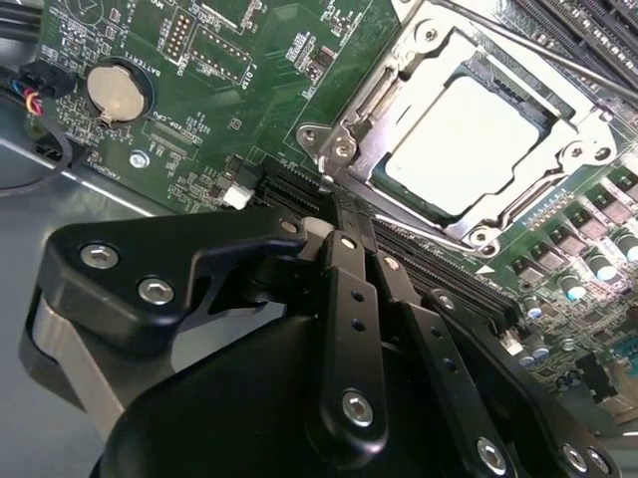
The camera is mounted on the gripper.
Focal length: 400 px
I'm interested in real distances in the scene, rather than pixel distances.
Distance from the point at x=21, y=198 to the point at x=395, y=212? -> Approximately 0.140 meters
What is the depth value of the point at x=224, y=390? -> Approximately 0.063 meters
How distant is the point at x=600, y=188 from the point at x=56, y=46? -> Approximately 0.208 meters
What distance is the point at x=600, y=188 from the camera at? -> Approximately 0.154 meters
